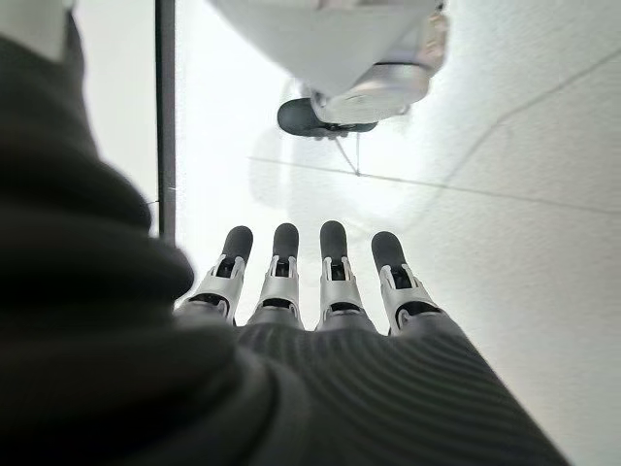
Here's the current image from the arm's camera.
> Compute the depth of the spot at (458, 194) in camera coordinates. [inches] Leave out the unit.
20.6
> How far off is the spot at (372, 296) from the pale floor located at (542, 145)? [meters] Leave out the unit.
0.394
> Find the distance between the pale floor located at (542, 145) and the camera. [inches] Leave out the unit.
18.5
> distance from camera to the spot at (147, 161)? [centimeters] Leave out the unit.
48.1
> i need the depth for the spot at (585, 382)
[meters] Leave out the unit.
0.555
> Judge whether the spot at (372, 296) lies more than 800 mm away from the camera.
No.
